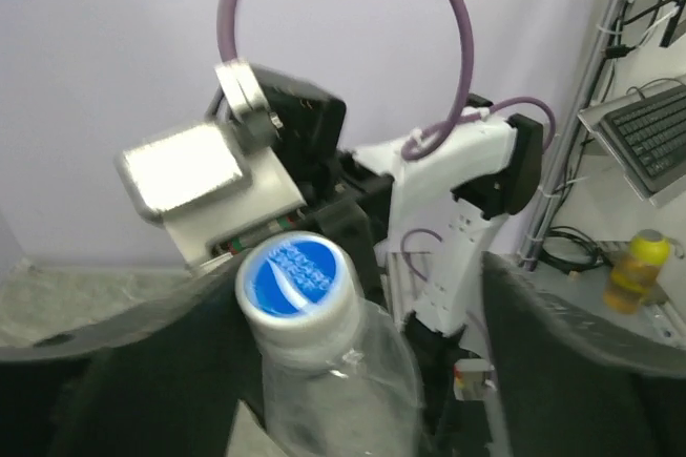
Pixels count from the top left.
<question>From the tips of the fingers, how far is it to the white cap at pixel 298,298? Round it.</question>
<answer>About 4 cm straight-line.</answer>
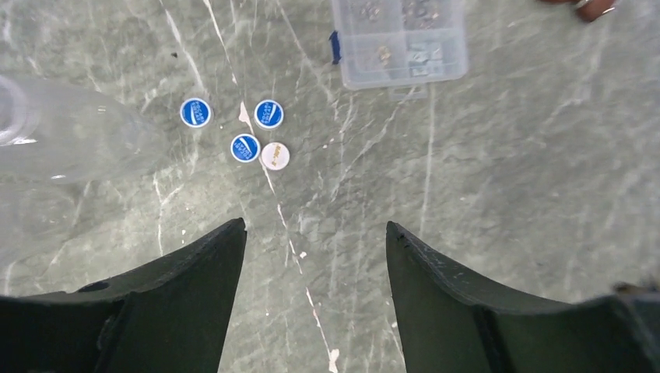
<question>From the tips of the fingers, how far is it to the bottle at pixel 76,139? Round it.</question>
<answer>About 14 cm straight-line.</answer>
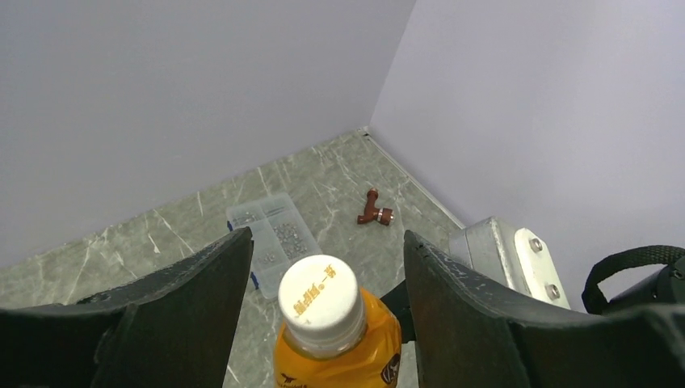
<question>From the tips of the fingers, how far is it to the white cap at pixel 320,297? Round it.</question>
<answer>About 3 cm straight-line.</answer>
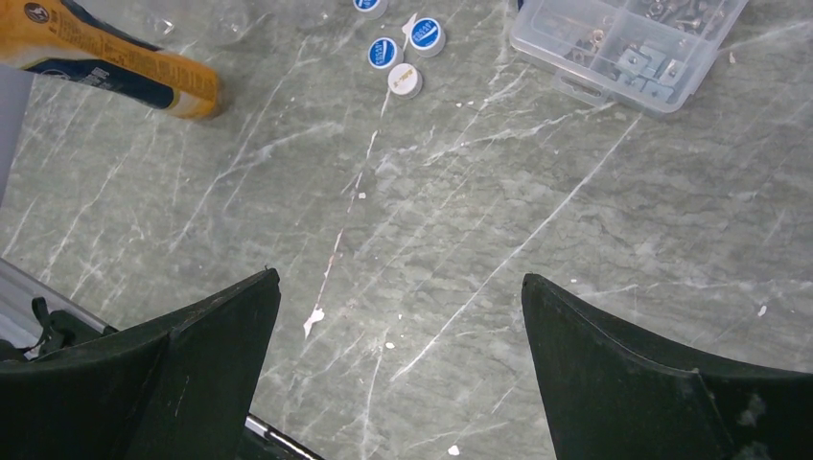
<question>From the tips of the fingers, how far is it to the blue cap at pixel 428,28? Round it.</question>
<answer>About 29 cm straight-line.</answer>
